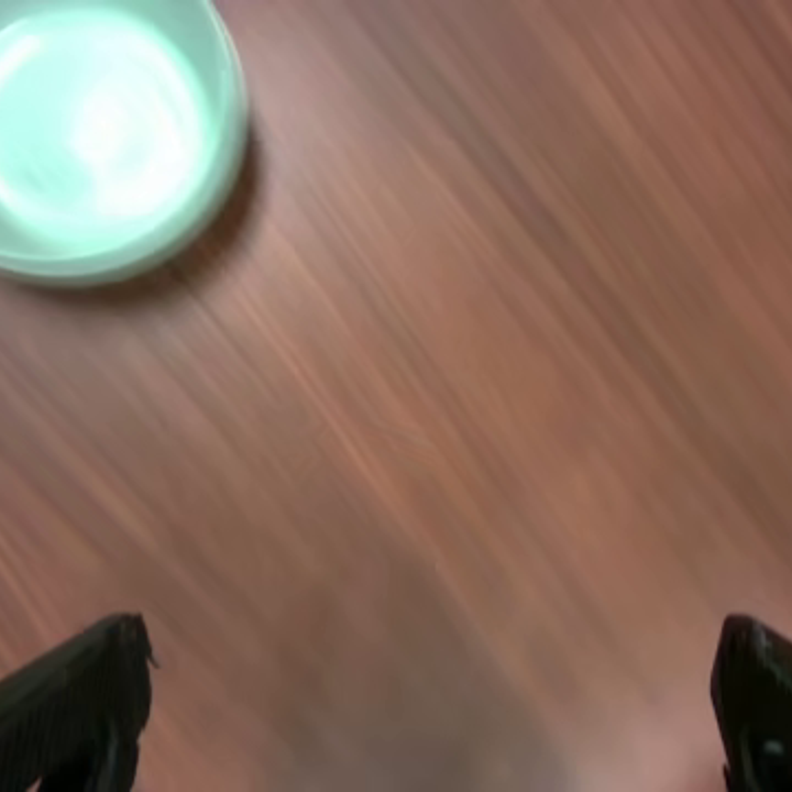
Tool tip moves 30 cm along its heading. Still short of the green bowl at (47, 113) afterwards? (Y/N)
N
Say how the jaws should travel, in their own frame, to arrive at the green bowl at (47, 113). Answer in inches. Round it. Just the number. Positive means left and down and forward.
[6, -2, 9]
